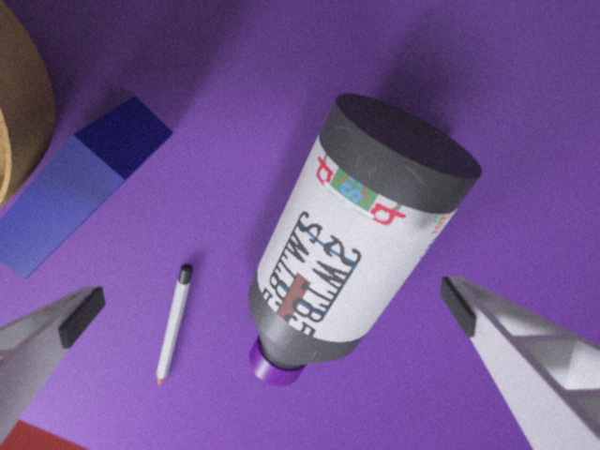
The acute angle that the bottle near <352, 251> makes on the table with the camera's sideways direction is 68 deg.
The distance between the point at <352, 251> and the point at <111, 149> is 10 cm.
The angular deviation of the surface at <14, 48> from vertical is 11 deg.
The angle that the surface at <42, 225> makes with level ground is 0 deg.
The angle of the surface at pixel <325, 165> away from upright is 33 deg.
